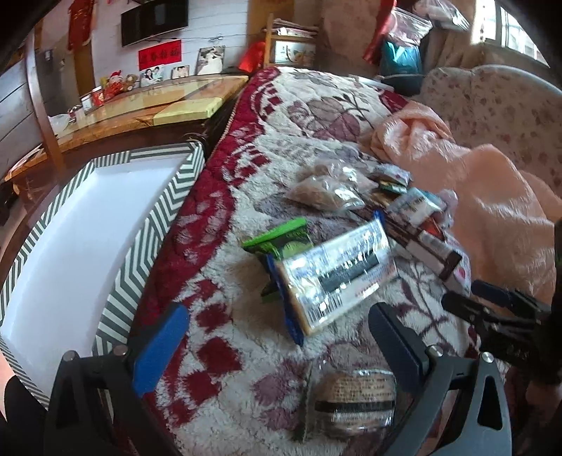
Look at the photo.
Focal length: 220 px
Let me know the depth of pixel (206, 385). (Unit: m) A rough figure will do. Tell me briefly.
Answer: It's 0.12 m away.
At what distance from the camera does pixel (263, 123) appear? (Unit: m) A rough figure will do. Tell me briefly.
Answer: The depth is 0.43 m.
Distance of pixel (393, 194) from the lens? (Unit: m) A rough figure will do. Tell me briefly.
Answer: The camera is 0.25 m from pixel (393, 194).
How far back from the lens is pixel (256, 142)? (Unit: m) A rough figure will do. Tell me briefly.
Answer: Looks like 0.36 m.
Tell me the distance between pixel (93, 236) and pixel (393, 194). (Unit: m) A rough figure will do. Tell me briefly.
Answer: approx 0.38 m
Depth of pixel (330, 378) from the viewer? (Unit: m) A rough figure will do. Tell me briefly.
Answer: Approximately 0.13 m.
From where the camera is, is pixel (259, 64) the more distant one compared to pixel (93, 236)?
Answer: yes
